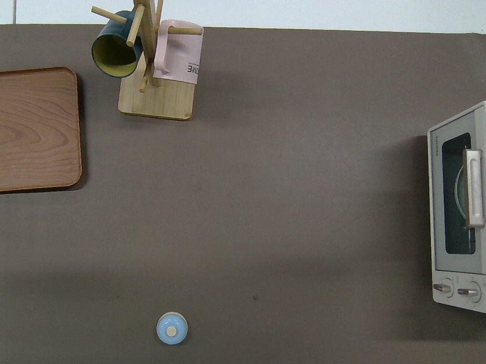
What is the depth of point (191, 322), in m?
0.832
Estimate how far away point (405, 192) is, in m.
0.852
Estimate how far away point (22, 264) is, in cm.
83.8
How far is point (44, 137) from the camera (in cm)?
85.4
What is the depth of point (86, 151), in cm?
85.9
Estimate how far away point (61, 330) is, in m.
0.830
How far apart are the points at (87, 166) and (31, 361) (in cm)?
42.0
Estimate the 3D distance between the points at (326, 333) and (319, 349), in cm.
3.6
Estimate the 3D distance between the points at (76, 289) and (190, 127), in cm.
42.5
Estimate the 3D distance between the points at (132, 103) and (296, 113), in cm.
35.9
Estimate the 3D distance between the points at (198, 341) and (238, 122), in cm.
47.6
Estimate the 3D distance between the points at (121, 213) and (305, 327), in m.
0.457
